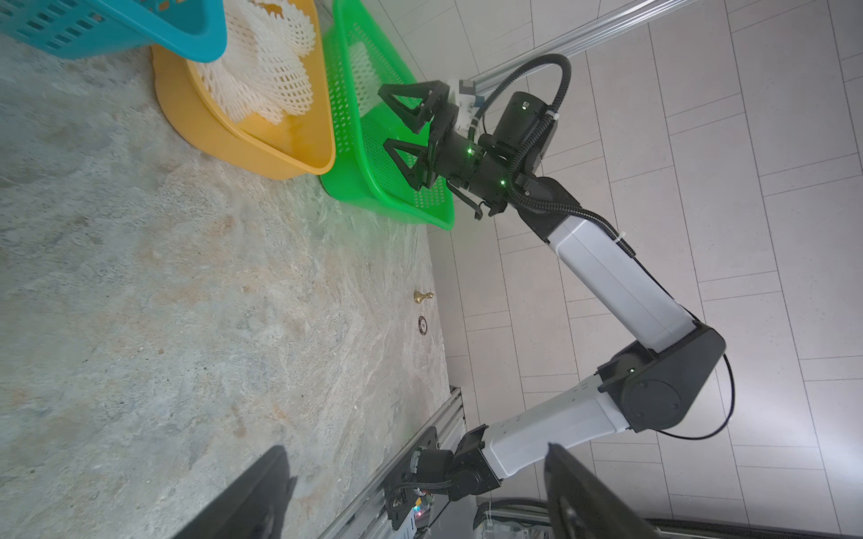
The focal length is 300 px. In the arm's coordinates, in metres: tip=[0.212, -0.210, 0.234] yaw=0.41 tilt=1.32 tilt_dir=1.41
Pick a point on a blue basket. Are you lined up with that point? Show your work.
Blue basket: at (76, 28)
Spot straight below the gripper: (87, 453)
Offset right in the picture ≈ -0.101 m
Offset up in the picture ≈ 0.194 m
Picture right, in the arm's axes = (cos(yaw), sin(yaw)) = (cos(0.41), sin(0.41)) = (0.917, 0.399)
Picture up, in the arm's axes = (-sin(yaw), cos(yaw)) = (-0.399, 0.917)
Move = offset right × picture right + offset up × picture up = -0.101 × (0.917, 0.399) + 0.194 × (-0.399, 0.917) = (-0.170, 0.138) m
Target = tip + move = (0.212, -0.210) + (-0.170, 0.138) = (0.042, -0.072) m
Distance to move = √((-0.170)² + 0.138²) = 0.219 m
Lined up (within 0.02 m)? 0.219 ≥ 0.02, so no
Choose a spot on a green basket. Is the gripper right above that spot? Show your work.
Green basket: at (364, 180)
Spot straight below the gripper: (87, 453)
Offset right in the picture ≈ 0.121 m
Offset up in the picture ≈ 0.277 m
Picture right, in the arm's axes = (cos(yaw), sin(yaw)) = (cos(0.41), sin(0.41)) = (0.917, 0.399)
Picture up, in the arm's axes = (-sin(yaw), cos(yaw)) = (-0.399, 0.917)
Move = offset right × picture right + offset up × picture up = 0.121 × (0.917, 0.399) + 0.277 × (-0.399, 0.917) = (0.000, 0.302) m
Target = tip + move = (0.212, -0.210) + (0.000, 0.302) = (0.212, 0.092) m
Distance to move = √(0.000² + 0.302²) = 0.302 m
Lined up (within 0.02 m)? 0.302 ≥ 0.02, so no
